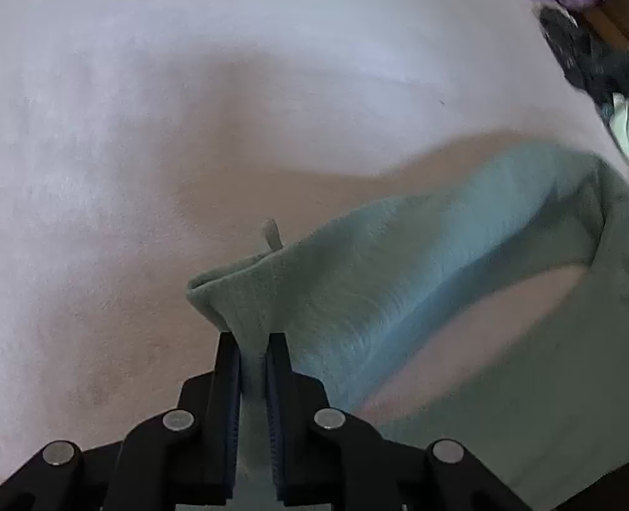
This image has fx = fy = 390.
Question: Find the real distance, not the image one, between the point at (357, 314) and the point at (448, 229).
(A) 3.9 cm (B) 7.9 cm
Answer: (B)

Question: Looking at this photo, what's the depth of the point at (448, 229)?
(A) 39.0 cm (B) 18.8 cm
Answer: (B)

Question: Estimate the distance that separates the point at (239, 46) and the point at (326, 472).
(A) 17.7 cm (B) 30.1 cm
Answer: (B)

Question: Please give distance of the point at (359, 101) from the point at (155, 426).
(A) 27.4 cm (B) 19.4 cm
Answer: (A)

